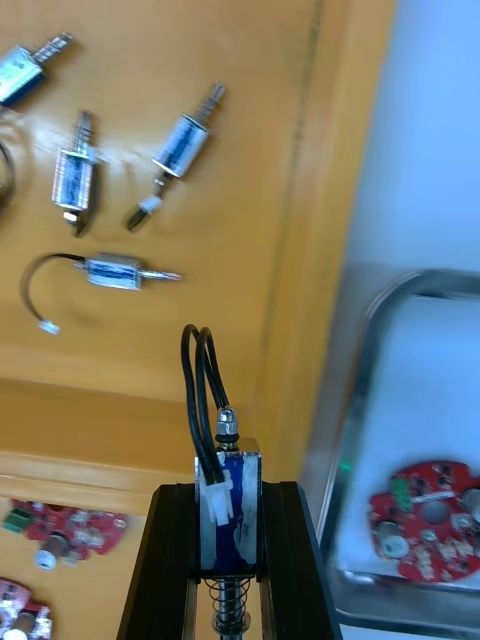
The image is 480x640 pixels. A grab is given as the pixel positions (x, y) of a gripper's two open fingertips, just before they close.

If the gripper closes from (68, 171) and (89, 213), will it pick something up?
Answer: No

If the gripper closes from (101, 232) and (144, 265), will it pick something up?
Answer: No

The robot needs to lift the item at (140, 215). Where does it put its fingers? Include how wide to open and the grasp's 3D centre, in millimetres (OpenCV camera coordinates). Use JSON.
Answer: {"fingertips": [[132, 195], [167, 231]], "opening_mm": 28, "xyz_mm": [-46, -55, 224]}

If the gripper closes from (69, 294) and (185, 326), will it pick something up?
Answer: No

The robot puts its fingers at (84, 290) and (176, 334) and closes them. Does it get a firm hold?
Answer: No

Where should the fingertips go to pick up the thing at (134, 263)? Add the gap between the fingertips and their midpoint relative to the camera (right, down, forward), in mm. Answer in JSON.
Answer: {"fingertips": [[128, 246], [131, 294]], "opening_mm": 29, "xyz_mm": [-60, -24, 236]}

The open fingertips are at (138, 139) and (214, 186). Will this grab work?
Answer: Yes

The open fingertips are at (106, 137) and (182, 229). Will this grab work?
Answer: No

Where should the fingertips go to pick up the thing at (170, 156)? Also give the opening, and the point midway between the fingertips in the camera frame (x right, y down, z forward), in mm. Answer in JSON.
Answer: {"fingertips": [[149, 142], [205, 180]], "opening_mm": 37, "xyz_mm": [-29, -83, 218]}

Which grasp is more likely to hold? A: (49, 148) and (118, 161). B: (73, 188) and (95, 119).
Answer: A

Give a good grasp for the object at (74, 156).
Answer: [[48, 172], [115, 184]]

